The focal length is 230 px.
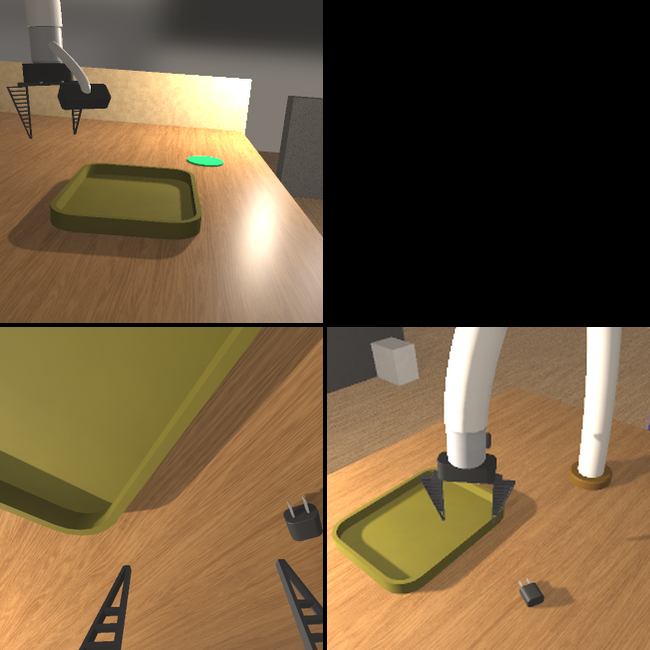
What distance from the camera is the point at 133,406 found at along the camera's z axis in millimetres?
166

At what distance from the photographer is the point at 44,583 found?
338 millimetres

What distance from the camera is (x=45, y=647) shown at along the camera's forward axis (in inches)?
19.85

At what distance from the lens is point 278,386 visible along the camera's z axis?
150 millimetres

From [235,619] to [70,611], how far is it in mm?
264

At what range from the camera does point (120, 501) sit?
19.4 centimetres

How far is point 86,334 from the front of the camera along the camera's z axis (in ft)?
0.467

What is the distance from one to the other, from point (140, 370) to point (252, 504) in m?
0.149

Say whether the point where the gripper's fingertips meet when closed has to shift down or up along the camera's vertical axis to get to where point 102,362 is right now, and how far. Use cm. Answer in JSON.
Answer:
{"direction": "up", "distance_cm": 11.7}

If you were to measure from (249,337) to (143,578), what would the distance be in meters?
0.285

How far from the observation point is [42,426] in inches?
7.22

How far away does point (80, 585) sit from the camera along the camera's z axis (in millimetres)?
333

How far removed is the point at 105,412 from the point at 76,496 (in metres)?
0.091

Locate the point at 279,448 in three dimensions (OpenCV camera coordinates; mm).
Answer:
(92, -31, 177)

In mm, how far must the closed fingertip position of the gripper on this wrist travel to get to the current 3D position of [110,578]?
234

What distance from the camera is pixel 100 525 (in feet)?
0.705

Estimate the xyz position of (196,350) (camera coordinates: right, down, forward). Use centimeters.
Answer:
(2.1, -8.3, 14.1)

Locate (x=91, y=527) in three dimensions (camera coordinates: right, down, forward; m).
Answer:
(-0.063, 0.036, 0.219)

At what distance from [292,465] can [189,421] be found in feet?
0.331

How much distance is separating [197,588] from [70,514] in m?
0.194

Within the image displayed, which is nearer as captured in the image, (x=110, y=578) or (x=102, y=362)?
(x=102, y=362)
